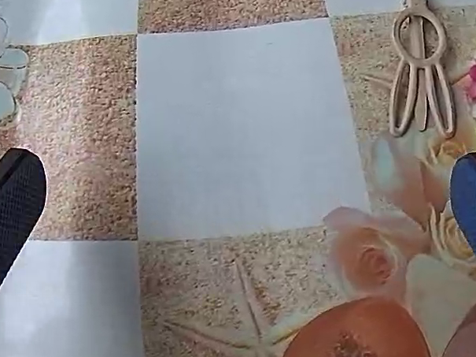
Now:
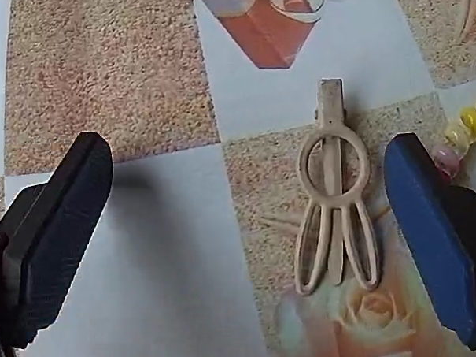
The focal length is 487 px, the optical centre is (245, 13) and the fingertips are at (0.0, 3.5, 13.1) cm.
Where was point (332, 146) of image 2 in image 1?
[417, 23]
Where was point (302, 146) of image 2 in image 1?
[394, 21]
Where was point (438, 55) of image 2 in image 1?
out of view
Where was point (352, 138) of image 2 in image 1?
[432, 18]
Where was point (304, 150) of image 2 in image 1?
[397, 22]
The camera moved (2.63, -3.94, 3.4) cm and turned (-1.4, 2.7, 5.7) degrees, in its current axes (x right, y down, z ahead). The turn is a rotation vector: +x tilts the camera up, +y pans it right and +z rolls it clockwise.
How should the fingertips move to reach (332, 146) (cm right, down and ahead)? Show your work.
In image 1: (417, 23)
Lens distortion: small
With the camera's turn undone = (417, 23) rotated by (1.4, -2.7, -5.7) degrees = (391, -5)
Parallax in y = -5 − 146 = -151 px
Pixels from centre = -5 − 13 = -18 px
Depth = (focal length × move down − pixels from centre × move ahead) / parallax = (487 × (-3.94) − (-18) × 3.4) / (-151) = (-1918.78 − (-61.2)) / (-151) = -1857.58 / (-151) = 12.3 cm
Right of the camera ≈ 2.3 cm
Down from the camera ≈ 3.5 cm
From the fingertips = (right, down, depth) − fingertips = (2.3, 3.5, 12.3) − (0.0, 3.5, 13.1) = (2.3, 0.0, -0.8) cm
If I closed now, would that point be between the fingertips? maybe
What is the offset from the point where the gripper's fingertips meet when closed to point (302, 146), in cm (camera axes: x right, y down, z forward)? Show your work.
In image 1: (394, 21)
Lens distortion: small
With the camera's turn undone = (394, 21) rotated by (1.4, -2.7, -5.7) degrees = (369, -4)
Parallax in y = -4 − 146 = -150 px
Pixels from centre = -4 − 13 = -17 px
Depth = (focal length × move down − pixels from centre × move ahead) / parallax = (487 × (-3.94) − (-17) × 3.4) / (-150) = (-1918.78 − (-57.8)) / (-150) = -1860.98 / (-150) = 12.4 cm
Right of the camera = (x − centre x) × depth / focal length = (302 − 245) × 12.4 / 487 = 1.5 cm
Down from the camera = (y − centre y) × depth / focal length = (146 − 13) × 12.4 / 487 = 3.4 cm
From the fingertips = (right, down, depth) − fingertips = (1.5, 3.4, 12.4) − (0.0, 3.5, 13.1) = (1.5, -0.1, -0.7) cm
If I closed now, would that point be between the fingertips? yes
